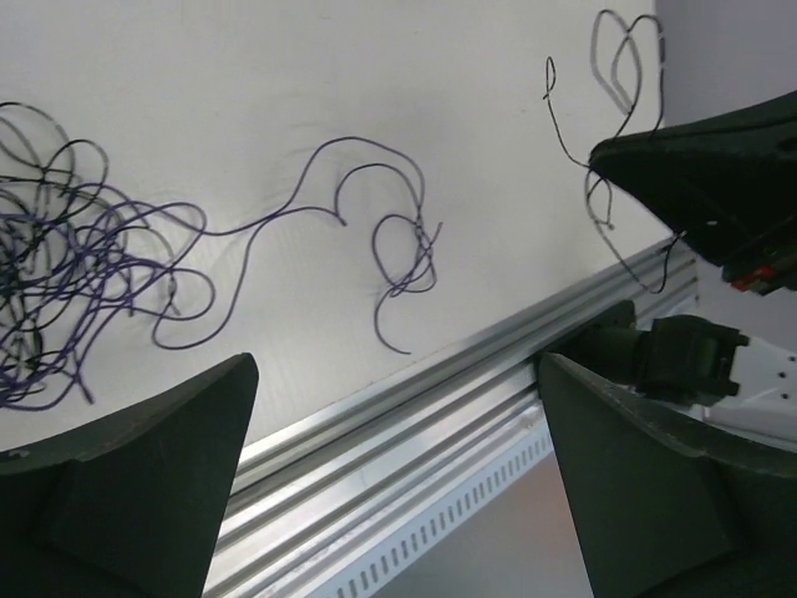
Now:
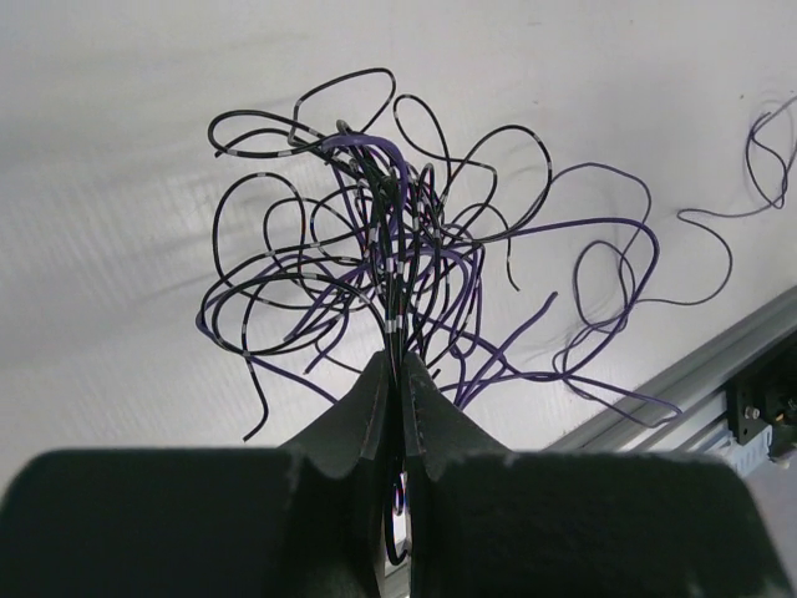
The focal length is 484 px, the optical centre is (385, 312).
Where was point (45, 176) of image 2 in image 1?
out of view
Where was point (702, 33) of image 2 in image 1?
[482, 54]
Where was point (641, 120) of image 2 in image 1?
[432, 114]
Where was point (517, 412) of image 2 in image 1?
[324, 360]
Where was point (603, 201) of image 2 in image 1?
[399, 177]
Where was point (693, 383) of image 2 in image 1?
[502, 351]
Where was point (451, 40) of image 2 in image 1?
[244, 20]
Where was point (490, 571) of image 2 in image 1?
on the gripper
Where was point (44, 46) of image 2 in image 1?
out of view
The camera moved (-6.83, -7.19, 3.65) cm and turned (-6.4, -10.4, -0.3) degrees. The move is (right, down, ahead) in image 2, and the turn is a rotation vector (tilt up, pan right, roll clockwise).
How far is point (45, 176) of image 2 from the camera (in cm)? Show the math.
Same point in image 1: out of view, so can't triangulate
Estimated depth ≈ 18.9 cm
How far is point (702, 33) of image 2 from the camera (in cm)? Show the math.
Same point in image 1: (482, 54)
Lens distortion: too large to triangulate
Estimated depth ≈ 33.4 cm
